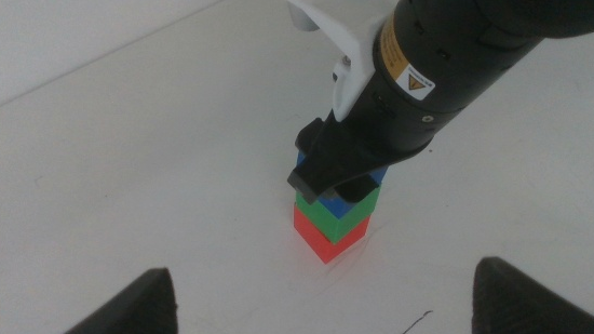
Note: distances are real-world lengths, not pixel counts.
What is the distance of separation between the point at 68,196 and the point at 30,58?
155 mm

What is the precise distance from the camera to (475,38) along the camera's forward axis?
0.198m

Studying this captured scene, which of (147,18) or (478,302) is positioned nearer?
(478,302)

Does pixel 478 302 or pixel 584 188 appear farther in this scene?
pixel 584 188

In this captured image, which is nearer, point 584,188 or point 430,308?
point 430,308

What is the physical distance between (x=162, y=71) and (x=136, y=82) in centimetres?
3.4

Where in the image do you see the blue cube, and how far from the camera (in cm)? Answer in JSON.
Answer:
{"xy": [339, 202], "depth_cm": 38.0}

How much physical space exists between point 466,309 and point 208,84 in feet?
1.275

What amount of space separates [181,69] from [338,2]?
1.311 ft

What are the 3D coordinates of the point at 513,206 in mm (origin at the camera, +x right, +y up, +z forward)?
(224, -41, 497)

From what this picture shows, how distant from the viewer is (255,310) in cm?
44.9

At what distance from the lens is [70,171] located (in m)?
0.543

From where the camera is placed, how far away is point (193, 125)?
57.4 centimetres

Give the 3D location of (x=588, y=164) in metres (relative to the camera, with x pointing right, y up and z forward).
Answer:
(0.316, 0.002, 0.521)

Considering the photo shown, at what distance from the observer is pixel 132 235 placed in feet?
1.631

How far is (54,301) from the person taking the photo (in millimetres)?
461

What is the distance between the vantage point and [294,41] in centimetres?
64.6

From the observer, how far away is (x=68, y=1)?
20.73 inches
